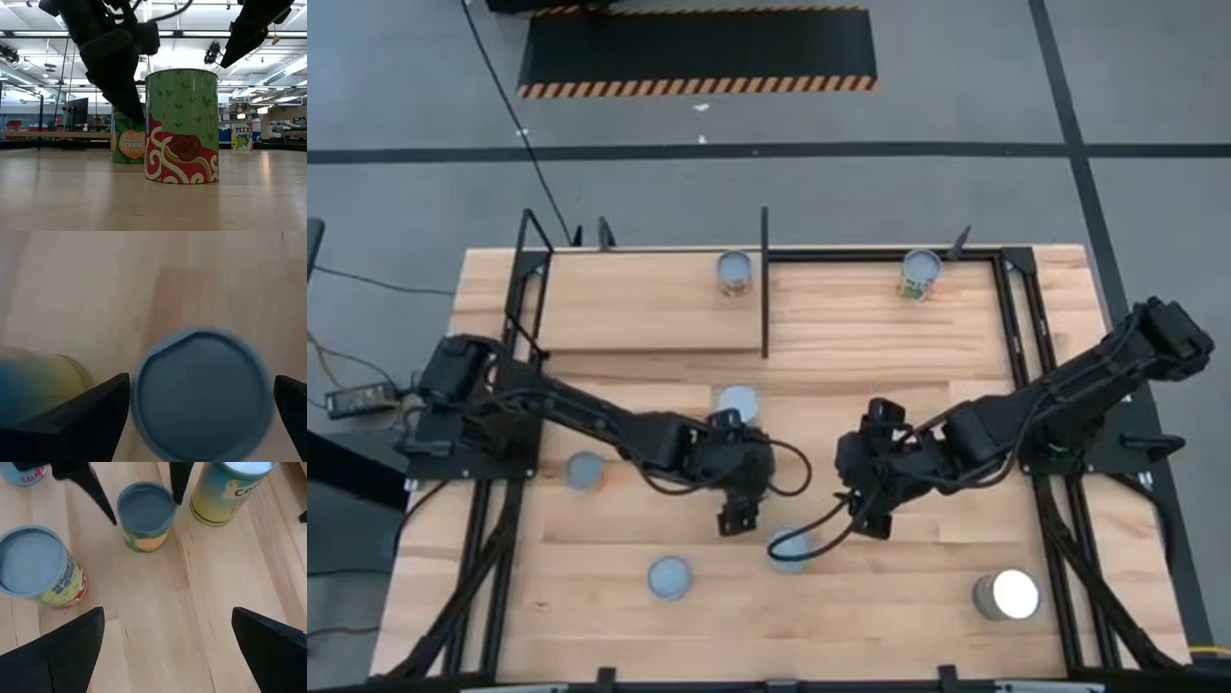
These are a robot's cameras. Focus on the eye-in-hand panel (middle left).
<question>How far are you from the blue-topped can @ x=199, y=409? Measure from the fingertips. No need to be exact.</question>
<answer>Approx. 1 centimetre</answer>
